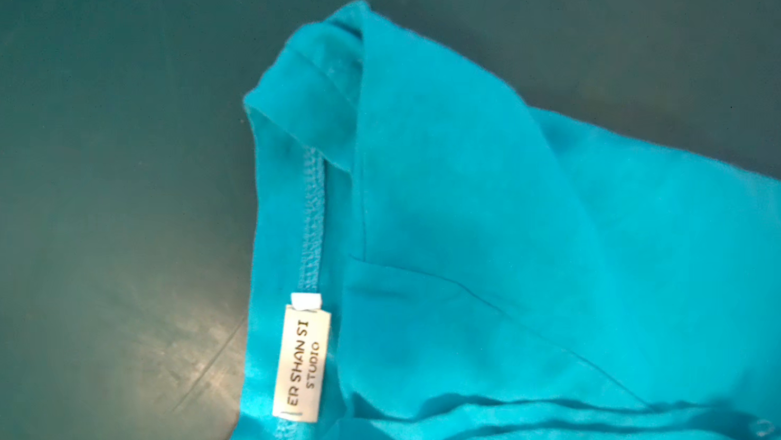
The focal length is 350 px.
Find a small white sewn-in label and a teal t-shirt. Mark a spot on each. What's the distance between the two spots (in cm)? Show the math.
Small white sewn-in label: at (307, 324), depth ≈ 12.4 cm
Teal t-shirt: at (567, 373), depth ≈ 11.8 cm
Offset in the image plane ≈ 8.8 cm
Depth offset = 12.4 − 11.8 = 0.6 cm
Distance = √(offset in the image plane² + depth offset²) = √(8.8² + 0.6²) = 8.8 cm
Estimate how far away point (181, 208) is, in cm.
12.3
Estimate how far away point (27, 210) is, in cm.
12.3
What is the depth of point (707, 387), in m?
0.120
